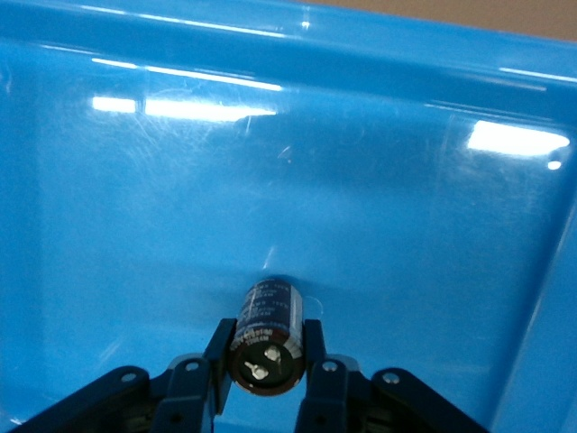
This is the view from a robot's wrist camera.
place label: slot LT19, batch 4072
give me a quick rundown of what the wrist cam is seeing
A black two-finger gripper is at the bottom of the frame with a small dark cylindrical part between its fingers. Behind it is a shiny blue plastic bin with scuffs and bright light reflections. A strip of brown surface shows past the bin's edge at the top.
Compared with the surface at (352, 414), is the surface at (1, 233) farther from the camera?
yes
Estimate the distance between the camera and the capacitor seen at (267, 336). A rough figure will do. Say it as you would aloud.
five inches
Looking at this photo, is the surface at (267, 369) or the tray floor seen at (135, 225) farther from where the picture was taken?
the tray floor seen at (135, 225)
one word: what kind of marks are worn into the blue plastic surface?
Scratches
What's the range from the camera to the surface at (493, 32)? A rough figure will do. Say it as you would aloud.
five inches
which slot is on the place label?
The label says slot LT19.
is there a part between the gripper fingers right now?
Yes, a small cylinder.
